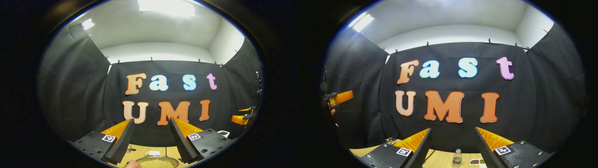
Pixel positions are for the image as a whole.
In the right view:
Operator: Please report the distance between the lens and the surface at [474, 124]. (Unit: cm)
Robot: 61.2 centimetres.
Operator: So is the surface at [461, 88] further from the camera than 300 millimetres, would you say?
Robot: yes
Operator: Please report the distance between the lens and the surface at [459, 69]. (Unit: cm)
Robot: Looks like 79.0 centimetres.
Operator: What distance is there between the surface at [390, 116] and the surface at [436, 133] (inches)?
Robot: My estimate is 20.3 inches.
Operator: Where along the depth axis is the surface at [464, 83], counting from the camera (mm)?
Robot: Around 732 millimetres.
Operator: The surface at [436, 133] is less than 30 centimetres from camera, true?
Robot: no
